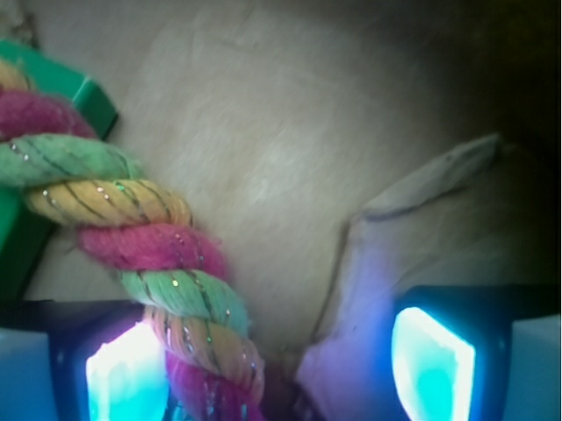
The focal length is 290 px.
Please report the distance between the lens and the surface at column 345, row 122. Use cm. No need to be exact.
7 centimeters
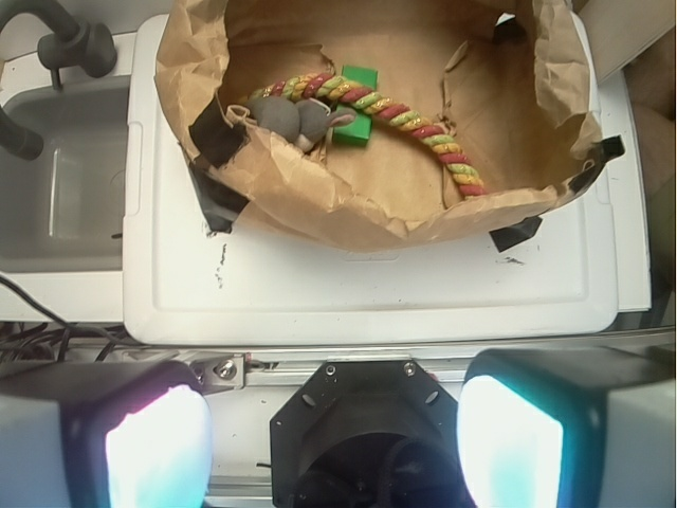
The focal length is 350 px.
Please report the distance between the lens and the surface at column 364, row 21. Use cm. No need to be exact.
29 centimeters
